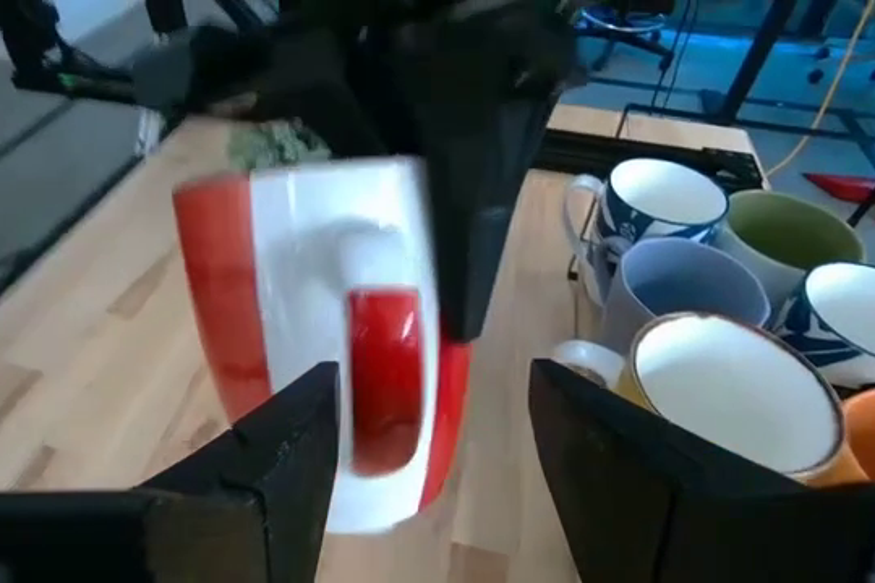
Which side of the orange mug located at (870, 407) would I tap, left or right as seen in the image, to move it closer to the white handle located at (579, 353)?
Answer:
Right.
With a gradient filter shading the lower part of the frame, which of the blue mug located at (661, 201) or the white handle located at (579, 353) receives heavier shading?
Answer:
The white handle.
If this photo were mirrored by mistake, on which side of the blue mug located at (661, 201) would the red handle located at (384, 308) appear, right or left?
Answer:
Right.
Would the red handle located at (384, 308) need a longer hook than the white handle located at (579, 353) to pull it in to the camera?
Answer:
No.
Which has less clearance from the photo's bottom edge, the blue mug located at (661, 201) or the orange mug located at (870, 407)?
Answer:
The orange mug.
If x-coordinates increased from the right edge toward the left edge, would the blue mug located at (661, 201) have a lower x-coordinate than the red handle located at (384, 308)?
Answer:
Yes.
